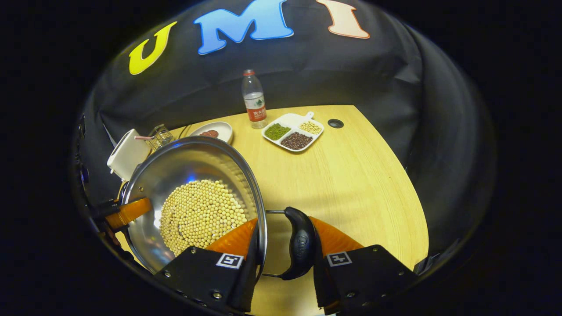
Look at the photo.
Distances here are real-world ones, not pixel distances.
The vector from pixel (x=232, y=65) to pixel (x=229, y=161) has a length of 44.4 centimeters.
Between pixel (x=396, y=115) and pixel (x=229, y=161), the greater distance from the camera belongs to pixel (x=396, y=115).
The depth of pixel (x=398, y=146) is 50.6 centimeters.
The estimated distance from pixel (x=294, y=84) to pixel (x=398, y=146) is 57.4 centimeters.
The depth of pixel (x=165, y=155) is 17.5 centimeters.
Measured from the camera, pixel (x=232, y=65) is 36.2 centimeters away.
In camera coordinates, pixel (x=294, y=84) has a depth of 44.6 centimeters.
